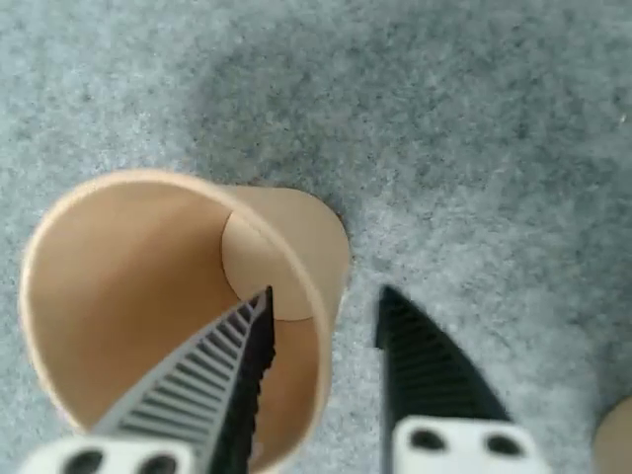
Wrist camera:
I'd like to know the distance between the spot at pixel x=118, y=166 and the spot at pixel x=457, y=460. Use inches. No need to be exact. 6 in
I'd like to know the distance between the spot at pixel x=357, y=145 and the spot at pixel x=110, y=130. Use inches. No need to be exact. 4 in
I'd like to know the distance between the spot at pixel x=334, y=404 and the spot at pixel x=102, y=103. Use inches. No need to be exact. 6 in
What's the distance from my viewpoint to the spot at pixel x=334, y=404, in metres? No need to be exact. 0.19 m
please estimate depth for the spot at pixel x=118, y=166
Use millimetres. 183 mm
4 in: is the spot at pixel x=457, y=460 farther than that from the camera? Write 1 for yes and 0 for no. 0
